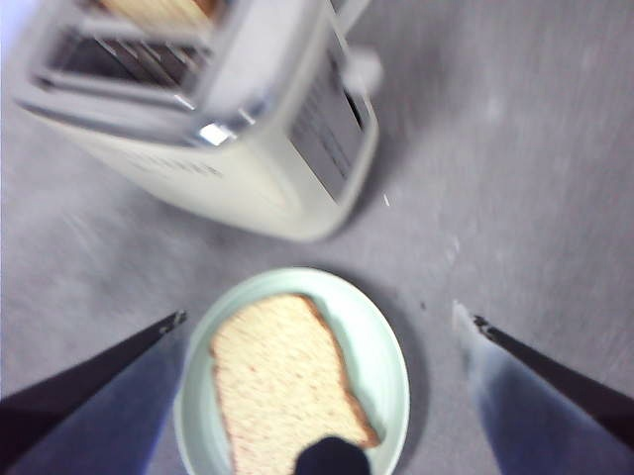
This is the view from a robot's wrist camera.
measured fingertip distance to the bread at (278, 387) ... 25.2 cm
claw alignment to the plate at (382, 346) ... 4.7 cm right; 13.9 cm down
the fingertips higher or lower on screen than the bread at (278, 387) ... higher
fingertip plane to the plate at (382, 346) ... 18.5 cm
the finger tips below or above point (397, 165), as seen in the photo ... below
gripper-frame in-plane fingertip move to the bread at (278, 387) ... 3.7 cm left; 17.4 cm down
